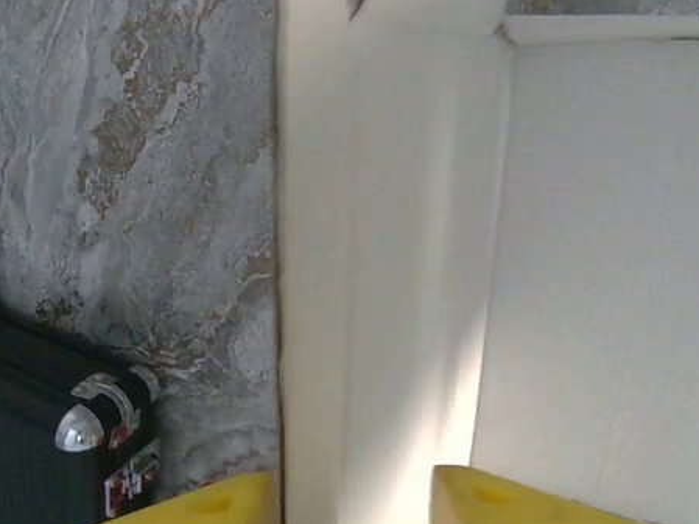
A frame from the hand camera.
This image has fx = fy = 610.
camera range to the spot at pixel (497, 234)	24 cm
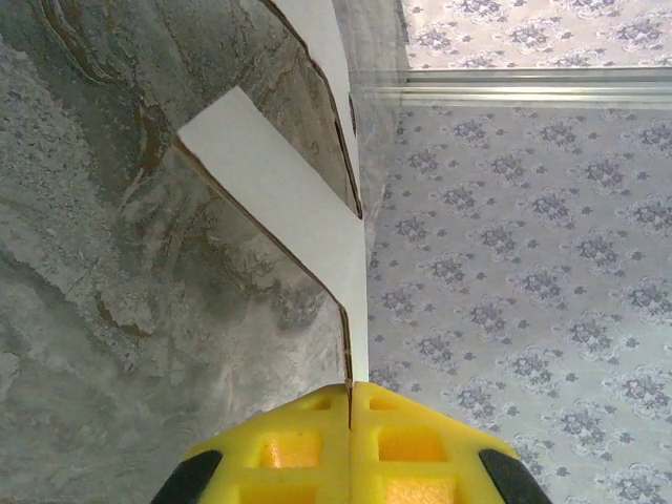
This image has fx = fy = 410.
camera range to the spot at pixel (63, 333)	16 cm
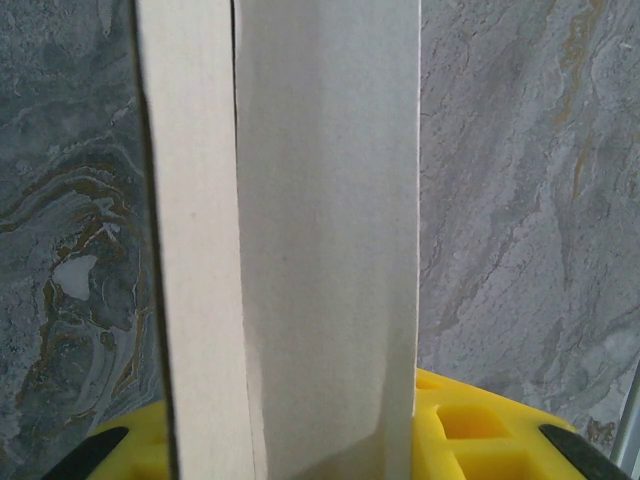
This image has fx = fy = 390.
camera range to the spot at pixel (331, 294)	6 cm
